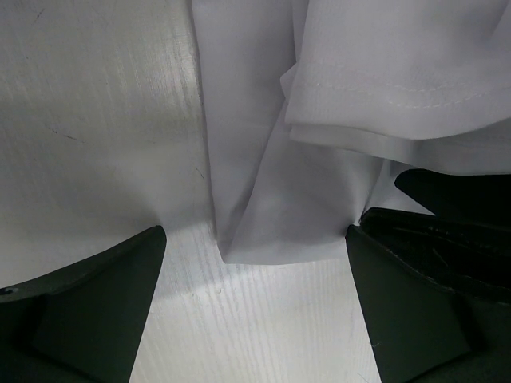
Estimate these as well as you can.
| fingertip distance (the cloth @ [323, 153]) | 49mm. |
